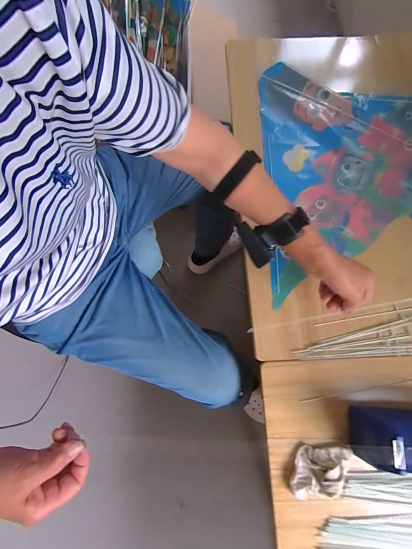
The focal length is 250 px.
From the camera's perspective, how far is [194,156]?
298mm

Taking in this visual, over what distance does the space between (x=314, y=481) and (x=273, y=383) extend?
0.144m

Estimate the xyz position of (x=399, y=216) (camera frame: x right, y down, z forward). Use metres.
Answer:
(0.387, -0.117, 0.506)

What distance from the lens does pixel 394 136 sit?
544 millimetres

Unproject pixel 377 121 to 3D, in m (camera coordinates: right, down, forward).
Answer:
(0.379, -0.338, 0.557)

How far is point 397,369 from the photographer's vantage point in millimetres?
429

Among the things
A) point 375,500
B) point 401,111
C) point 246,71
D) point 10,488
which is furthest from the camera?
point 246,71

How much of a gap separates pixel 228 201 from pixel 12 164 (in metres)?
0.238

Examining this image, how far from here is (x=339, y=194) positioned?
52.6 centimetres

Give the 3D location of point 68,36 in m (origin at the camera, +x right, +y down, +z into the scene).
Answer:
(-0.079, -0.137, 0.145)

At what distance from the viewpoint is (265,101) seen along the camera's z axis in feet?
1.946

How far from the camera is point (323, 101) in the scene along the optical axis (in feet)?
1.870

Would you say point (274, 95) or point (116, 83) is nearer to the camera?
point (116, 83)

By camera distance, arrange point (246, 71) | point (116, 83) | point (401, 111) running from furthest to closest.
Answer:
point (246, 71)
point (401, 111)
point (116, 83)

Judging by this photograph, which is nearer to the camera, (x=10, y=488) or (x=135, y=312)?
(x=10, y=488)

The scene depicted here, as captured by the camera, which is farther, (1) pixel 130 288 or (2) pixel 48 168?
(1) pixel 130 288

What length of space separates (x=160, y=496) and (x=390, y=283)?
921mm

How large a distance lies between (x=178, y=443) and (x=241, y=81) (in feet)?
3.837

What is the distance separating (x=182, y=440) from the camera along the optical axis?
92.9 centimetres

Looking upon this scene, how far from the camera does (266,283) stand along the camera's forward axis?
476 mm

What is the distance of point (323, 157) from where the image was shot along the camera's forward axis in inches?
21.45

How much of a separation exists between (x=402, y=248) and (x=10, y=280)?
0.638 meters

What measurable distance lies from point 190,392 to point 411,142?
0.681 meters
